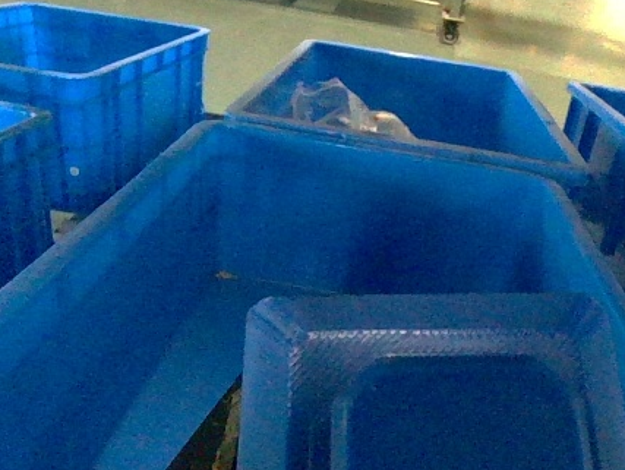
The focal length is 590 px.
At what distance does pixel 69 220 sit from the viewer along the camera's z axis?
27.23 inches

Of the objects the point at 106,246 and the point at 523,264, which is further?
the point at 523,264

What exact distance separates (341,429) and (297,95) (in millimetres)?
786

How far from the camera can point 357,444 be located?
64 mm

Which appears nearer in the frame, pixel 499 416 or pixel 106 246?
pixel 499 416

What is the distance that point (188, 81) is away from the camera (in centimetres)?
95.3

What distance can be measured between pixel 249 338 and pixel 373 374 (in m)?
0.016

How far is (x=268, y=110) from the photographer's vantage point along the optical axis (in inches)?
27.06

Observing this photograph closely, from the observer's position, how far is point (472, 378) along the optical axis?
0.065m

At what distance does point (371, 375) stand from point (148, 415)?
0.417 m

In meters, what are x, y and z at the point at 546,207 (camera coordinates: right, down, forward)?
(0.201, -0.024, 0.493)

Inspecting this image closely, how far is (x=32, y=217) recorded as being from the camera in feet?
1.759

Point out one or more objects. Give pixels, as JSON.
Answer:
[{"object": "empty blue bin", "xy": [161, 314]}]

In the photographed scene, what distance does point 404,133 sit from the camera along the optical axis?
0.862 meters

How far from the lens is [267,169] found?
0.558 m

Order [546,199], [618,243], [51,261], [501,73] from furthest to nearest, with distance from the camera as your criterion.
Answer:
[501,73], [618,243], [546,199], [51,261]

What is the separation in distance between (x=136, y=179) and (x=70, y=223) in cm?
30.0

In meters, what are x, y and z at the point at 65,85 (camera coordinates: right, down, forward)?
(-0.253, -0.154, 0.635)
